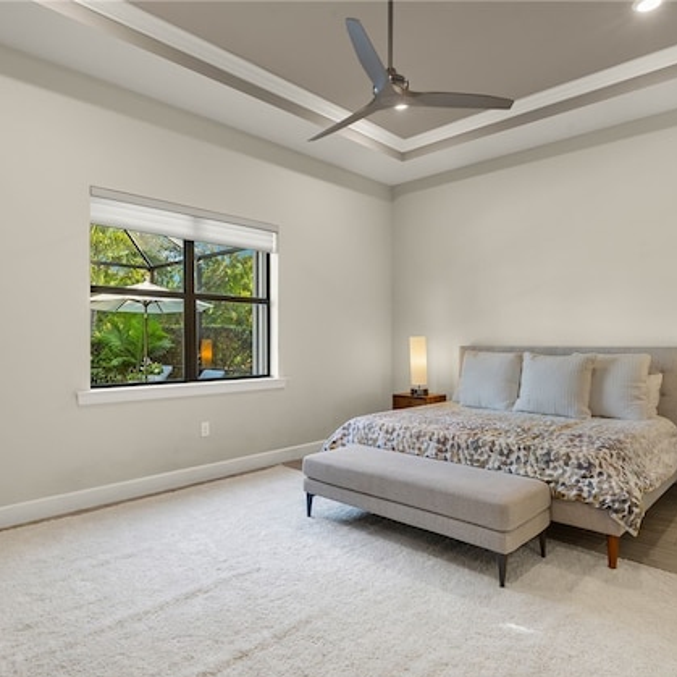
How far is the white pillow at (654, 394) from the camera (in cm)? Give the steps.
Edges: (657, 372), (652, 416)
Real size ≈ 33.9 cm
Size in the image = √((657 - 652)² + (416 - 372)²) = 44 px
Focal length ≈ 510 px
Depth = focal length · real size / size in the image = 510 · 33.9 / 44 = 392.9 cm
